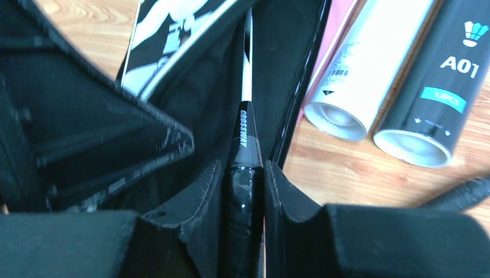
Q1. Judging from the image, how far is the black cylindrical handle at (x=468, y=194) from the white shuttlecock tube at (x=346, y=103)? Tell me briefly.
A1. 16.2 centimetres

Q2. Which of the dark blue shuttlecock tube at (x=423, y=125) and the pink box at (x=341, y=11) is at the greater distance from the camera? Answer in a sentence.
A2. The pink box, it's more distant.

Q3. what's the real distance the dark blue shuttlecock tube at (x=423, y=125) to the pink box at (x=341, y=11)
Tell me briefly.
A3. About 16.4 centimetres, straight-line.

